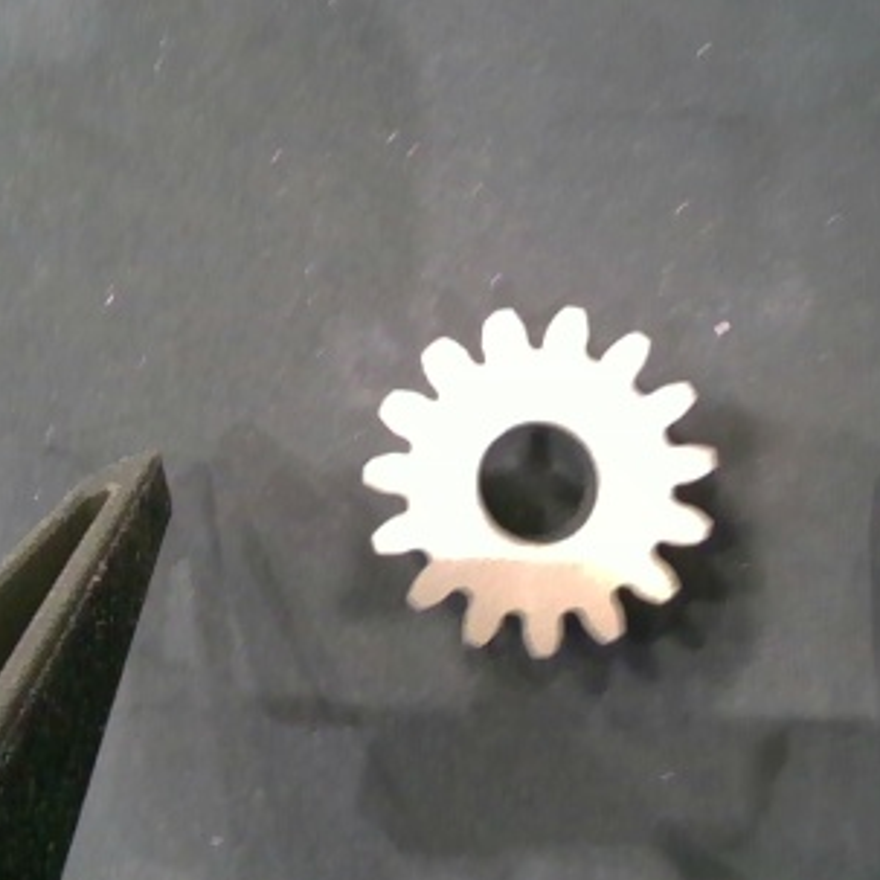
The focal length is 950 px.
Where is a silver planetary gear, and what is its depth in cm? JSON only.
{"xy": [561, 387], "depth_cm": 11.4}
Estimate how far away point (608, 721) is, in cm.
14.0
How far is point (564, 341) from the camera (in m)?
0.114
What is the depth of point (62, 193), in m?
0.138
